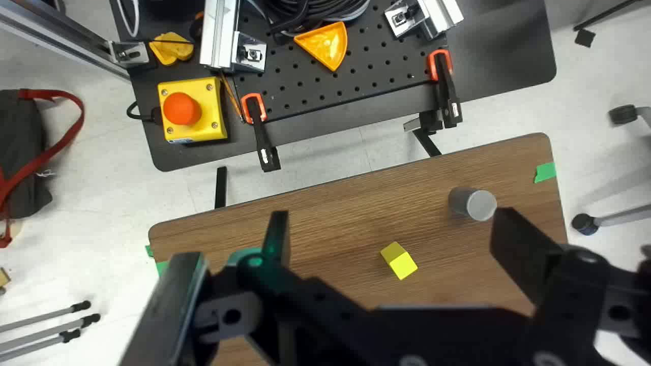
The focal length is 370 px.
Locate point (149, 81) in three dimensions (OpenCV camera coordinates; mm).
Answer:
(-252, -146, 528)

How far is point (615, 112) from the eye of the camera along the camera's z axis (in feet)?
3.885

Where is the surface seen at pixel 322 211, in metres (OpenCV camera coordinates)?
(-0.008, 0.041, 0.574)

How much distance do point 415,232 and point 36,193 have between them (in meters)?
1.196

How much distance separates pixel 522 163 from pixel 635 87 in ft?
3.175

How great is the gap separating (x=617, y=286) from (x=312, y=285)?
0.092 meters

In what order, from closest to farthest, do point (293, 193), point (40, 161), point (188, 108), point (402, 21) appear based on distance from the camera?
point (188, 108), point (402, 21), point (293, 193), point (40, 161)

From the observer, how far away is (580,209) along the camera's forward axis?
1221 mm

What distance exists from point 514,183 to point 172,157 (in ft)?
1.697

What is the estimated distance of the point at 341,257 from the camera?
58.1 cm

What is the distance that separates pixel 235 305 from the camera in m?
0.110

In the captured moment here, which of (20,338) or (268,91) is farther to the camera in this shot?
(20,338)

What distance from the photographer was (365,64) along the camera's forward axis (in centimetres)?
51.8

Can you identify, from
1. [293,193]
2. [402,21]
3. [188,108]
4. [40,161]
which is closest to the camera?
[188,108]

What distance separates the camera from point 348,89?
20.38 inches

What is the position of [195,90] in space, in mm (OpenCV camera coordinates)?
(-174, -124, 492)

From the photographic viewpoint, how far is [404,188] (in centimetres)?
57.6

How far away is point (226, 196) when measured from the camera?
113.5 centimetres

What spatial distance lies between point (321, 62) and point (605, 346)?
1.416m

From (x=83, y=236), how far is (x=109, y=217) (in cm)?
10.8

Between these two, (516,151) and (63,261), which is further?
(63,261)

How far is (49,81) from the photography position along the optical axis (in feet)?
3.935

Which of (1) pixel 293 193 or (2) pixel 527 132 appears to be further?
(2) pixel 527 132
